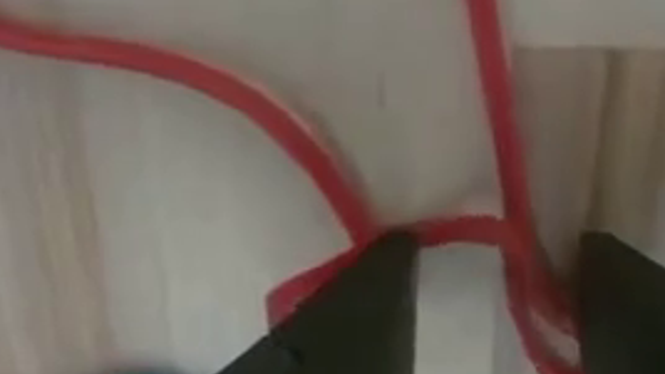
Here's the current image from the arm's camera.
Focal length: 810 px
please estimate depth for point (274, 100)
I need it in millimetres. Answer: Around 93 millimetres.
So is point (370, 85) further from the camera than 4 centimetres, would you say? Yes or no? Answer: Yes.
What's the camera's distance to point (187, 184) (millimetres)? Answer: Around 100 millimetres.
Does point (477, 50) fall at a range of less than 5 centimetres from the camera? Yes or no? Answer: No.
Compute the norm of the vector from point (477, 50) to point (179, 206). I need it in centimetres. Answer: Around 4.1 centimetres.
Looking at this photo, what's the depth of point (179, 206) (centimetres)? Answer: Around 10.1 centimetres.
